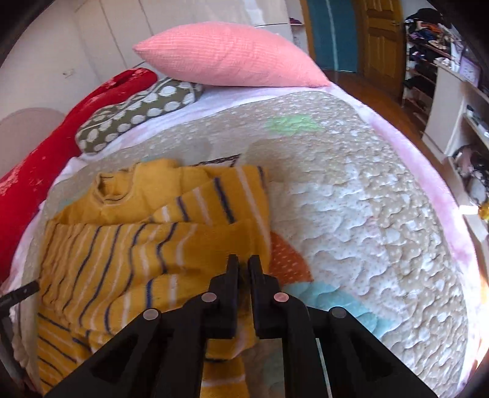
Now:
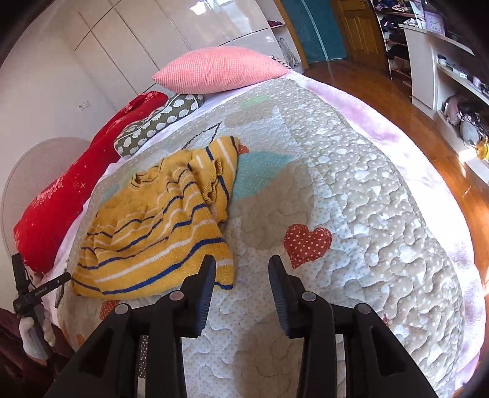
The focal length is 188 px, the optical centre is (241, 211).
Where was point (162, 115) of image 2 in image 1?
[142, 104]
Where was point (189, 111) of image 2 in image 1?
[180, 105]
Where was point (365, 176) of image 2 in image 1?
[447, 354]
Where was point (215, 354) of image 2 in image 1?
out of view
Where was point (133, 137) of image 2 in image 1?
[100, 129]
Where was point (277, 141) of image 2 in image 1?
[367, 269]
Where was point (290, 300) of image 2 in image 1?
on the gripper
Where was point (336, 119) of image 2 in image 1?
[436, 230]
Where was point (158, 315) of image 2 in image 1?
on the gripper
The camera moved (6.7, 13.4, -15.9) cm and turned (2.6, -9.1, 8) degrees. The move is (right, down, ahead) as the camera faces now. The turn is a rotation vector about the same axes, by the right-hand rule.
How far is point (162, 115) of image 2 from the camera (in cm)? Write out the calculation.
Match in image 1: (142, 104)
Lens distortion: too large to triangulate
Depth by eye ≈ 60.1 cm
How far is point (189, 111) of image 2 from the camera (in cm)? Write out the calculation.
Match in image 1: (180, 105)
Lens distortion: too large to triangulate
Depth by eye ≈ 61.3 cm
